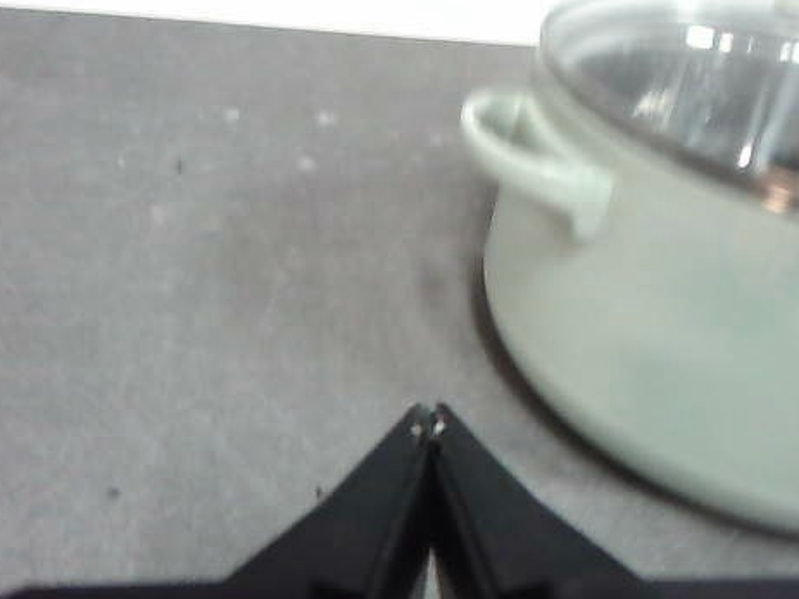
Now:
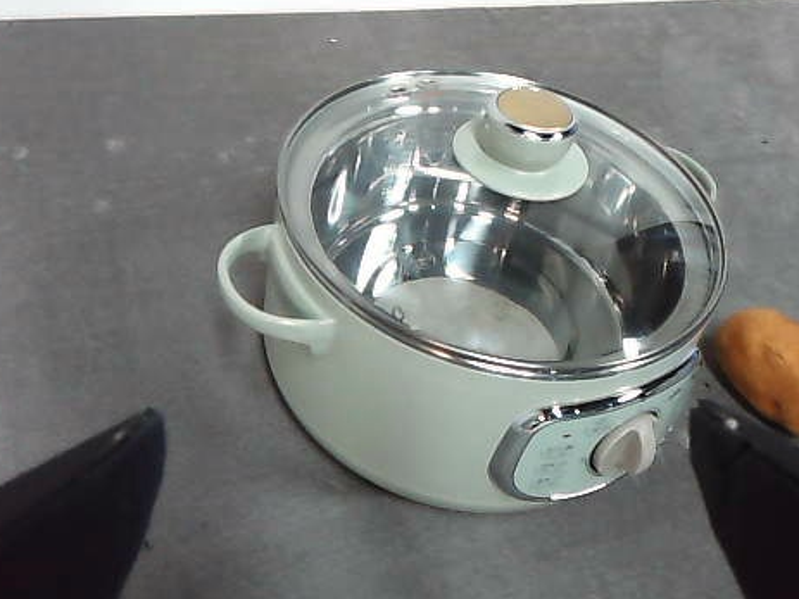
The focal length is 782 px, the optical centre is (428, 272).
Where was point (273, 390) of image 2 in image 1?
[485, 353]
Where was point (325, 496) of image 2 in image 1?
[552, 478]
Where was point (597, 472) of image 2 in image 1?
out of view
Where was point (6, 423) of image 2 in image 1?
[172, 335]
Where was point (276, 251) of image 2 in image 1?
[532, 118]
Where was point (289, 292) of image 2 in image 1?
[547, 162]
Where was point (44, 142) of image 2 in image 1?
[255, 108]
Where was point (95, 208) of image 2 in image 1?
[299, 164]
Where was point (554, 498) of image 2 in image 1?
out of view
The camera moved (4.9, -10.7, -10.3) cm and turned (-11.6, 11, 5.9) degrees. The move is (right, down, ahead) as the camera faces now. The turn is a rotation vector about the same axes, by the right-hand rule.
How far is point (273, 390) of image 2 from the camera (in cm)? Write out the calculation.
Match in image 1: (485, 353)
Lens distortion: small
Without the rotation = (485, 353) rotated by (11.6, -11, -5.9) degrees = (334, 195)
Shift in y = 195 - 390 = -195 px
Pixels from centre = 195 - 272 = -77 px
Depth = (focal length × move down - pixels from centre × move ahead) / shift = (782 × (-10.7) - (-77) × (-10.3)) / (-195) = (-8367.4 - 793.1) / (-195) = -9160.5 / (-195) = 47.0 cm
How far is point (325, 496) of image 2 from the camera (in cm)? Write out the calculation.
Match in image 1: (552, 478)
Lens distortion: small
Without the rotation = (552, 478) rotated by (11.6, -11, -5.9) degrees = (411, 308)
Shift in y = 308 - 496 = -188 px
Pixels from centre = 308 - 272 = 36 px
Depth = (focal length × move down - pixels from centre × move ahead) / shift = (782 × (-10.7) - 36 × (-10.3)) / (-188) = (-8367.4 - (-370.8)) / (-188) = -7996.6 / (-188) = 42.5 cm
